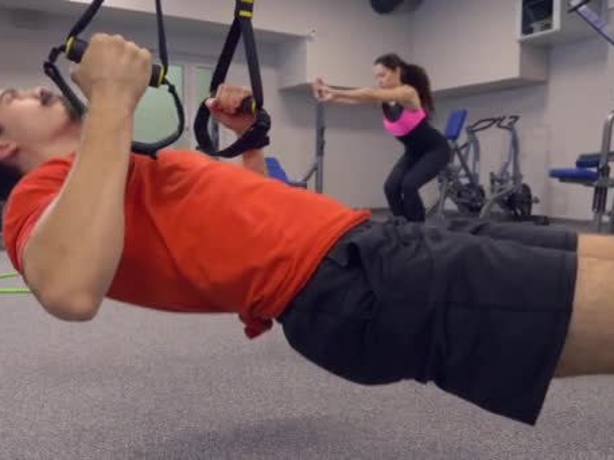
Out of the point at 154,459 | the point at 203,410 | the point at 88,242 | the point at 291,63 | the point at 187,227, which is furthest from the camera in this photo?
the point at 291,63

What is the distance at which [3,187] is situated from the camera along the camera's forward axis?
1.22 m

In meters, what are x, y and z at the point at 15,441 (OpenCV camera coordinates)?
(-0.59, 0.43, 1.25)

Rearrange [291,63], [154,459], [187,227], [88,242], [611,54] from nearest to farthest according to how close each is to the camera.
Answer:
1. [88,242]
2. [187,227]
3. [154,459]
4. [611,54]
5. [291,63]

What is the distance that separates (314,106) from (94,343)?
20.1 ft

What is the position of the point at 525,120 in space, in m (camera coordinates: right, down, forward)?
(2.40, -1.21, 6.95)

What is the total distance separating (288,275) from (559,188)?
20.9 ft

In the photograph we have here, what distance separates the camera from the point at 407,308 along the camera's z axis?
844 mm

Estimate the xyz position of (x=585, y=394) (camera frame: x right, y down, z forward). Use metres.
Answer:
(0.69, 0.41, 1.57)

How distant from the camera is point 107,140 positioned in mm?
805

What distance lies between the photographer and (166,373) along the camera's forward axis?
65.9 inches

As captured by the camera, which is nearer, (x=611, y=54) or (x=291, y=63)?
(x=611, y=54)

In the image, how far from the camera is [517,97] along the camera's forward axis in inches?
278

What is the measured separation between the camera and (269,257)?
897mm

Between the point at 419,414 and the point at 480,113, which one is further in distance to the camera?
the point at 480,113

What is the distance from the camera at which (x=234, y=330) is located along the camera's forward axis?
7.11 ft

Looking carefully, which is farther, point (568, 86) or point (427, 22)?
point (427, 22)

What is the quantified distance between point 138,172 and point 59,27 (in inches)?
238

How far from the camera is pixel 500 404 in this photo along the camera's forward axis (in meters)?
0.84

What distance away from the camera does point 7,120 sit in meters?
1.14

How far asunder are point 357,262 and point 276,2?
631 cm

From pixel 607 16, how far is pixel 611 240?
5.63 meters

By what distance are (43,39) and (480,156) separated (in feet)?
16.3
